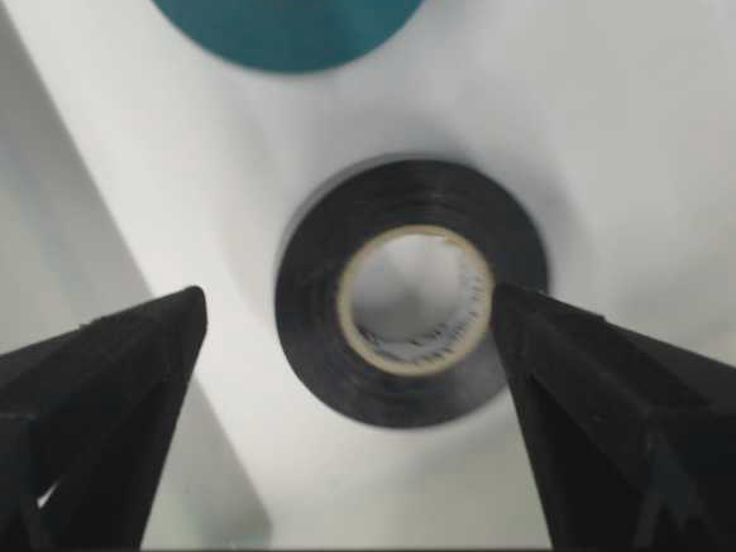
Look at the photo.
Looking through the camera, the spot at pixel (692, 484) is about 81 mm away.
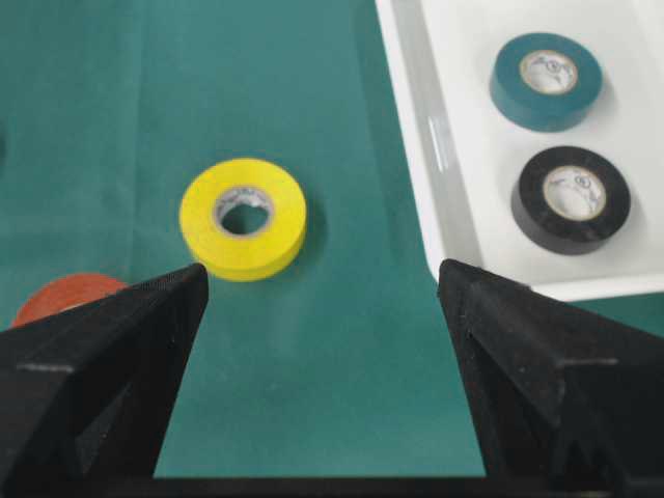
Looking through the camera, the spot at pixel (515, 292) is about 124 mm away.
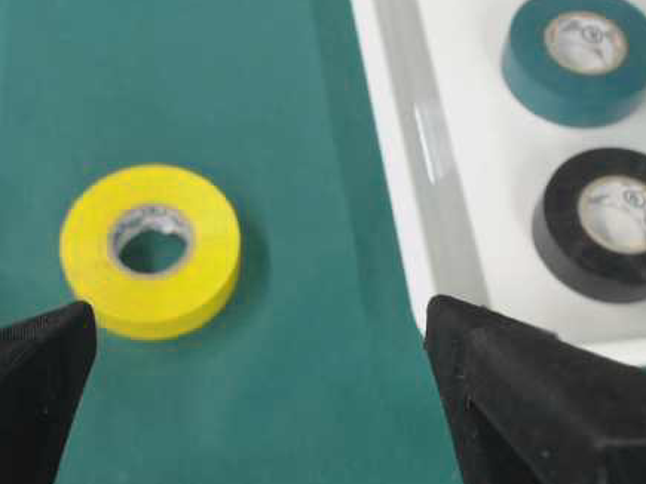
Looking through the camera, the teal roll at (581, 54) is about 455 mm away.
